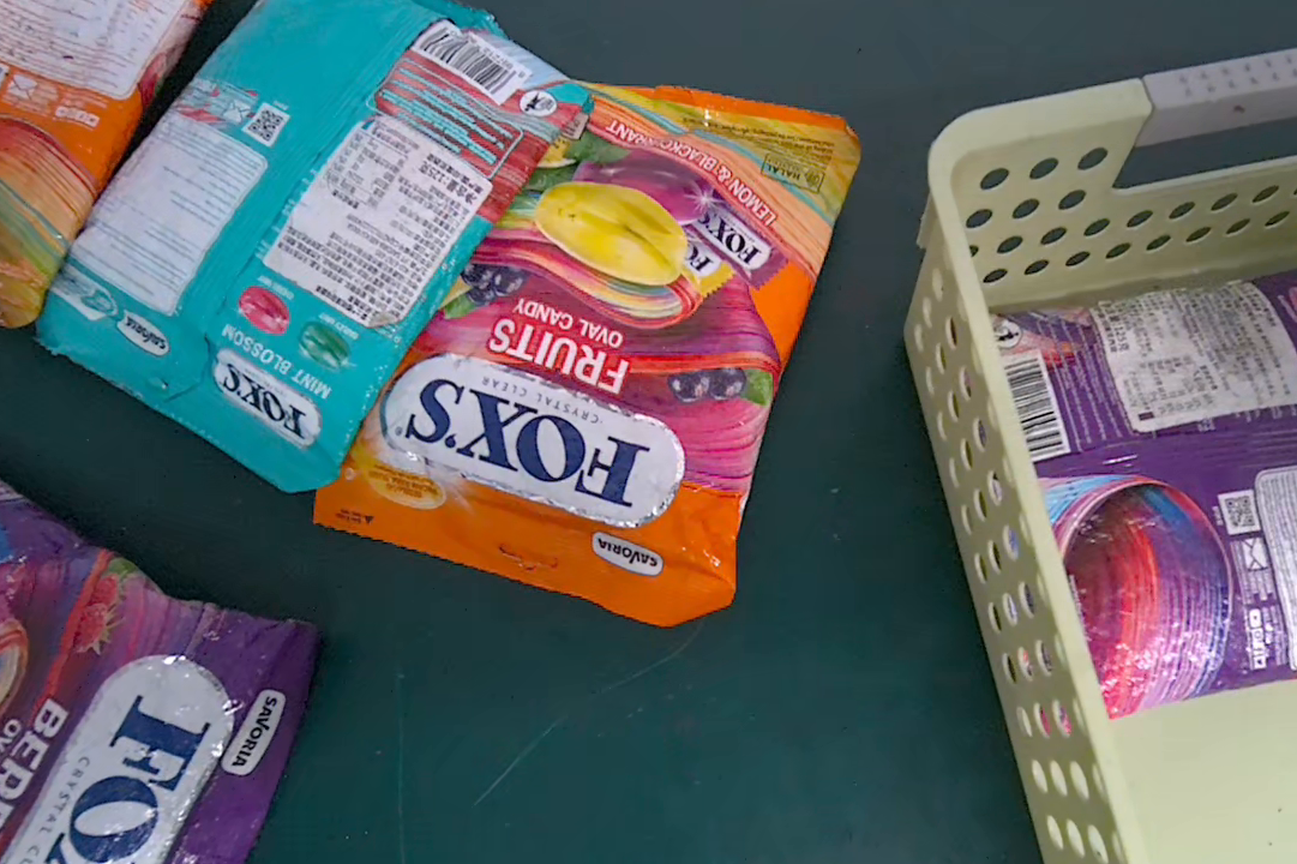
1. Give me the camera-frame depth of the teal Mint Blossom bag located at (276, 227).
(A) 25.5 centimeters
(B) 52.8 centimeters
A
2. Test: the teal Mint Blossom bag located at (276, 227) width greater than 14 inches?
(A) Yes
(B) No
B
